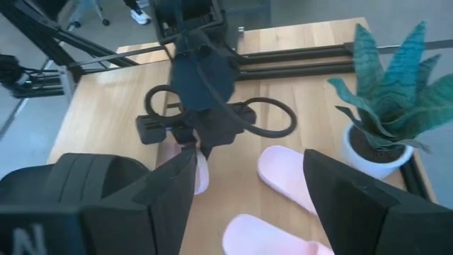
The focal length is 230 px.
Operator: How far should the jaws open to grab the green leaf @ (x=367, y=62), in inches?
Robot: Approx. 1.3 inches.
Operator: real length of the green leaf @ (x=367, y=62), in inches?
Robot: Approx. 3.5 inches.
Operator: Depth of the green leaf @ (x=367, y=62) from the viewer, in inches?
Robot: Approx. 12.3 inches.
